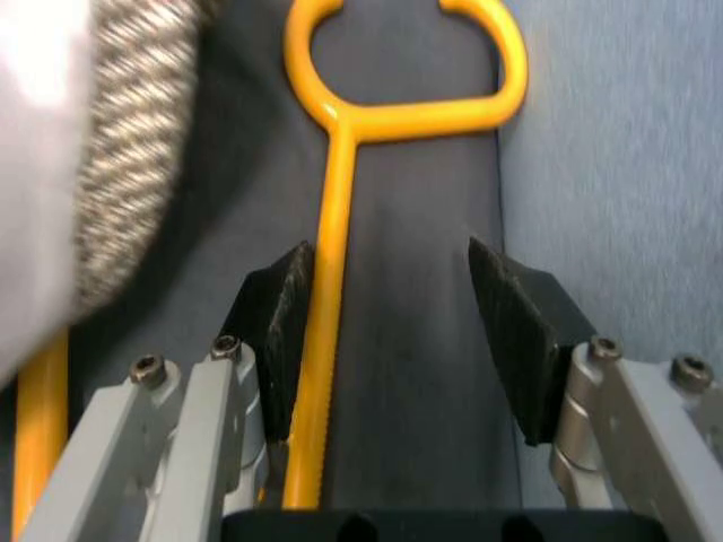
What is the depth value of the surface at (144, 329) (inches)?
about 5.8 in
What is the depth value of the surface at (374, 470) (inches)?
about 6.3 in
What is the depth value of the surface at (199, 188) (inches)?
about 6.4 in
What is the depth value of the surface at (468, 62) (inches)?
about 8.0 in
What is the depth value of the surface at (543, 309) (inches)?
about 4.0 in
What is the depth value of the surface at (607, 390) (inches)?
about 3.2 in
